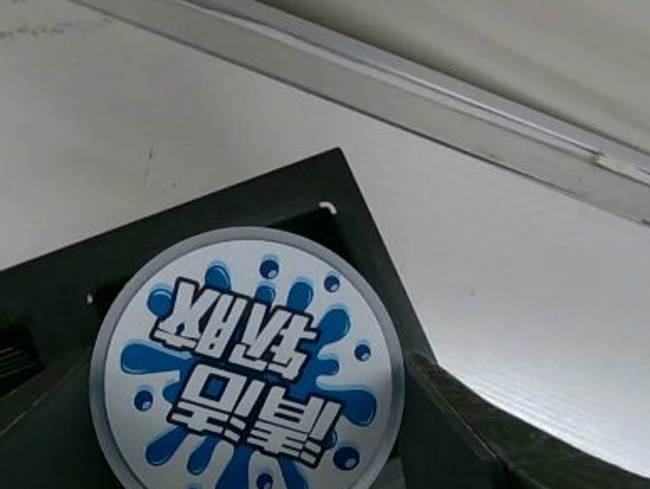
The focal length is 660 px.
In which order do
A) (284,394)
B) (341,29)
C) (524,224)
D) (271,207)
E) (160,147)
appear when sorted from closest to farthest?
(284,394) → (271,207) → (160,147) → (524,224) → (341,29)

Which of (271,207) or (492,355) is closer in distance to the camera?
(271,207)

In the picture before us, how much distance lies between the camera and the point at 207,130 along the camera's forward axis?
336 millimetres

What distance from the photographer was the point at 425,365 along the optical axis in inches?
5.16

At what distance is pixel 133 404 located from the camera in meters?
0.127

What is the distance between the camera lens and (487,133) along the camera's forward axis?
1.237ft

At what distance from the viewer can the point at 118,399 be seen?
127 millimetres

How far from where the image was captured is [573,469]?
8.0 cm

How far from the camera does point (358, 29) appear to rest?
1.266 ft

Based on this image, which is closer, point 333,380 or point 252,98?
point 333,380

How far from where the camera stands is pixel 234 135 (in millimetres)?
338

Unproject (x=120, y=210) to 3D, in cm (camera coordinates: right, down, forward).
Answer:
(-10.0, -1.6, 31.7)

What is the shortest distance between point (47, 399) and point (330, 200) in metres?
0.112

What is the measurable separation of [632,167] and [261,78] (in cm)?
21.8

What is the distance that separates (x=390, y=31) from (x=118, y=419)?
11.92 inches

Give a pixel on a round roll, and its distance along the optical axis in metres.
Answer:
[247, 385], 0.131 metres

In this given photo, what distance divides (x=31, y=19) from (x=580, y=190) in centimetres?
30.6

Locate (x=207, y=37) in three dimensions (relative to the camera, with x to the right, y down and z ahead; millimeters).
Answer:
(-64, -111, 359)
